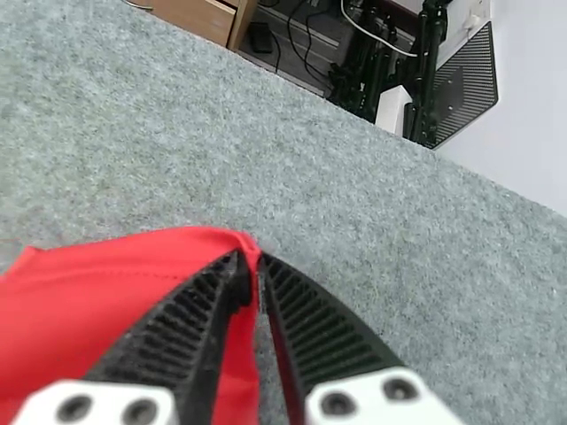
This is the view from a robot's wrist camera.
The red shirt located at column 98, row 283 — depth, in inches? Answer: The z-distance from the camera to the red shirt located at column 98, row 283 is 5.7 inches.
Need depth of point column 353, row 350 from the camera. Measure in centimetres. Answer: The camera sees point column 353, row 350 at a depth of 9.3 centimetres.
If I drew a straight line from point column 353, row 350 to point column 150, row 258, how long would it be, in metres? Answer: Point column 150, row 258 lies at a distance from point column 353, row 350 of about 0.092 metres.
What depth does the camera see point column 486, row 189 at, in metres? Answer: The z-distance from the camera to point column 486, row 189 is 0.265 metres.
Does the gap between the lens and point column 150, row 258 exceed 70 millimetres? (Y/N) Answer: Y
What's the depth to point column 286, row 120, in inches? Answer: The estimated depth of point column 286, row 120 from the camera is 9.2 inches.
